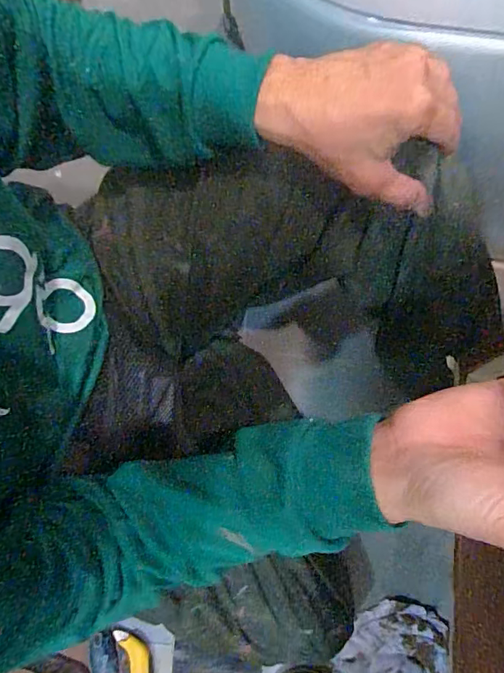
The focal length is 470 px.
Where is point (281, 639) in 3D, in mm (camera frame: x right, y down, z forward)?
(32, 338, 481)

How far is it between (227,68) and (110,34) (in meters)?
0.08

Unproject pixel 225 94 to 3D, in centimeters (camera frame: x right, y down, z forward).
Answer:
(-1.9, -17.2, 36.8)

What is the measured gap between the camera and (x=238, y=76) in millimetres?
362

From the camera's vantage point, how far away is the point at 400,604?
0.59 metres

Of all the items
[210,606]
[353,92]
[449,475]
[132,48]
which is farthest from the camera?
[210,606]

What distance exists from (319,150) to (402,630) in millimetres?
593

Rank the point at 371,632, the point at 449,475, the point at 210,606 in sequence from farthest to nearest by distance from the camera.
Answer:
the point at 371,632
the point at 210,606
the point at 449,475

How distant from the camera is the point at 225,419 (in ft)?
1.49

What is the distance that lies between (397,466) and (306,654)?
0.39 m

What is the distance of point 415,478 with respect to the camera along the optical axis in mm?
218

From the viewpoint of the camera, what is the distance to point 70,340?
0.43 meters

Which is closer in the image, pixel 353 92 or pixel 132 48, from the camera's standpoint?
pixel 353 92

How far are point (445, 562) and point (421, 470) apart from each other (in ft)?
1.58

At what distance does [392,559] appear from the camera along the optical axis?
0.59 meters

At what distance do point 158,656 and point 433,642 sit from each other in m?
0.37

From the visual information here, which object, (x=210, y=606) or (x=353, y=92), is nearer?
(x=353, y=92)

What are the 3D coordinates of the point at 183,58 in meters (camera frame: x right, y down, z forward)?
(-0.048, -0.192, 0.363)

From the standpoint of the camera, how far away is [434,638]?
1.875ft

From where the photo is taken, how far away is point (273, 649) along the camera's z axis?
490 millimetres

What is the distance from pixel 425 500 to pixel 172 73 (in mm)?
336

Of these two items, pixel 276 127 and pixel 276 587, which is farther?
pixel 276 587

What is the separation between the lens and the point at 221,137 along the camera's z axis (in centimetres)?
38.8
